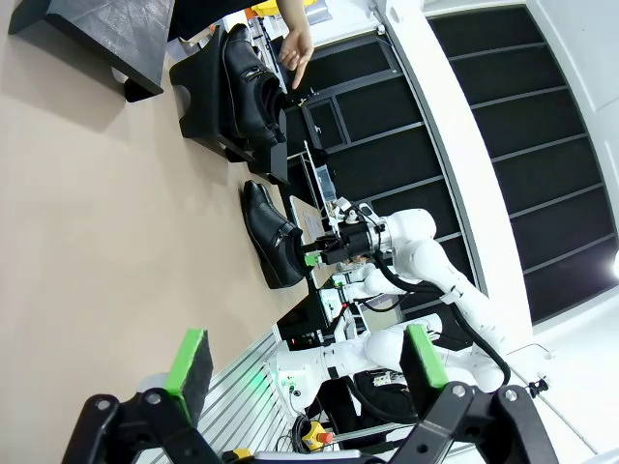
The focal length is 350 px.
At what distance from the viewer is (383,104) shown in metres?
4.78

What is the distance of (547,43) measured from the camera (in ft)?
13.53

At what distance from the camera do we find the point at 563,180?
157.43 inches

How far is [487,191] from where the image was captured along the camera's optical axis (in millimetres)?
4129

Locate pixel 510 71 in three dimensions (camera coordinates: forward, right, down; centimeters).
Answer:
(425.0, 302.5, -250.1)

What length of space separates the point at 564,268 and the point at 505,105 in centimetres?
243.2

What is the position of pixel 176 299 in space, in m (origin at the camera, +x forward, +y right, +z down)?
(0.432, -0.173, 0.081)

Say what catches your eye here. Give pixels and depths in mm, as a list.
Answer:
- shoes [273,238]: 795 mm

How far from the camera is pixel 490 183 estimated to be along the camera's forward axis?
13.556 ft

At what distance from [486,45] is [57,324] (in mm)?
5889

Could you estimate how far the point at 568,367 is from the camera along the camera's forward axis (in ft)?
9.75

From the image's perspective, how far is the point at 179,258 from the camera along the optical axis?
1.554ft

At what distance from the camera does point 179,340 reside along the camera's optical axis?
407 mm

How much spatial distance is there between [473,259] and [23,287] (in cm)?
469.0

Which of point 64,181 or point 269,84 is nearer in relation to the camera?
point 64,181

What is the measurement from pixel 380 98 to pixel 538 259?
10.457 ft

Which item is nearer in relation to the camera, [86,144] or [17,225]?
[17,225]

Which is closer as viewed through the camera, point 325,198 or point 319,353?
point 319,353
